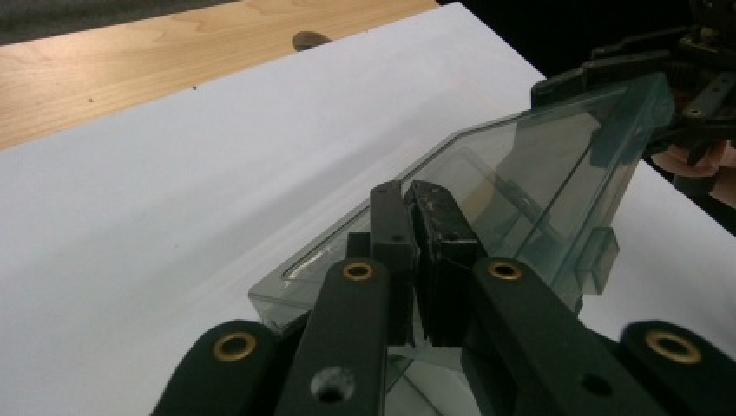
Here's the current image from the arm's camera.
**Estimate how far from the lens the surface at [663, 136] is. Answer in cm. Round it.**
Its depth is about 20 centimeters.

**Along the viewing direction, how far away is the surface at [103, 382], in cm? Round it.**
It's 17 centimeters away.

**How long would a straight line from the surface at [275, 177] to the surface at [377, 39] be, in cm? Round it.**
About 22 centimeters, straight-line.

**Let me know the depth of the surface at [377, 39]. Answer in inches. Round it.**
Maybe 16 inches.

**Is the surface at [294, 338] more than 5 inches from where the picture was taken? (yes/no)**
no

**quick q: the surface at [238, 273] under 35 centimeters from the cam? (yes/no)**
yes

